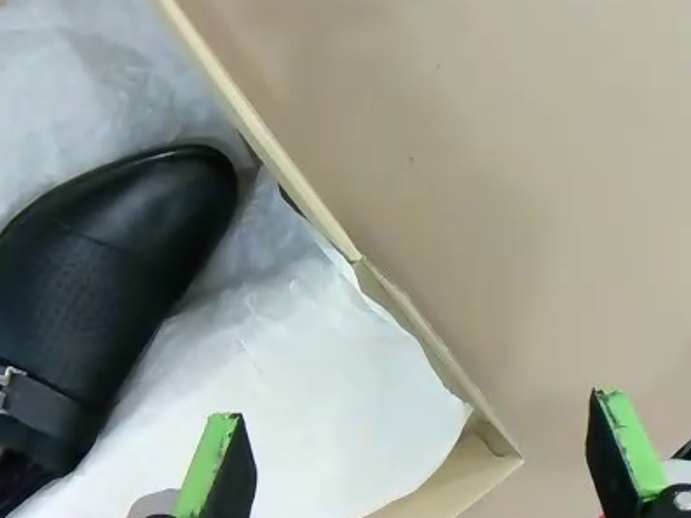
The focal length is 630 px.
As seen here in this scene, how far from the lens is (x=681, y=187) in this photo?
0.43m

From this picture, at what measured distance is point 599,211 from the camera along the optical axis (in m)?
0.42

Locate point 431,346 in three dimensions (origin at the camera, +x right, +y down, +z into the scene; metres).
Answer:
(0.045, 0.047, 0.336)

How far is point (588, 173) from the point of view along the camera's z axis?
418mm

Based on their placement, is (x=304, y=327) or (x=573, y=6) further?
(x=573, y=6)

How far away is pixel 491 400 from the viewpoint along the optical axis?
43.8 cm

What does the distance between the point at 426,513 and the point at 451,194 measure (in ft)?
0.72

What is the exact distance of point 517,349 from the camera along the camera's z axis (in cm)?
43.4

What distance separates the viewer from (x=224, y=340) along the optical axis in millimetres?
282

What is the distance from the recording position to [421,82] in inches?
15.32

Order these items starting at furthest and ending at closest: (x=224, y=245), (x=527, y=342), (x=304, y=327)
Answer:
(x=527, y=342) → (x=224, y=245) → (x=304, y=327)

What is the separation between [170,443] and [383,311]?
0.390ft

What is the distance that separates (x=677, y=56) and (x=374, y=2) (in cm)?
23.3

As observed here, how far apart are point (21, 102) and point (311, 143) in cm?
17.5

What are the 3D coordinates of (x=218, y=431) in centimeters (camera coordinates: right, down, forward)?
(-2.7, 3.7, 13.1)

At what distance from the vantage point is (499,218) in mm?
414

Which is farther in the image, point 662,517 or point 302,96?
point 302,96

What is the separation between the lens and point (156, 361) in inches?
12.26

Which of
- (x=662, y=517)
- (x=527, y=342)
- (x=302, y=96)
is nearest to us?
(x=662, y=517)

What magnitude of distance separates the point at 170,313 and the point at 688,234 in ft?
1.23

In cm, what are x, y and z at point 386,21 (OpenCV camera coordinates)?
(2.3, -14.8, 37.9)

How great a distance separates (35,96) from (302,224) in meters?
0.15

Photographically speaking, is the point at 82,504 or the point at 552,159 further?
the point at 552,159
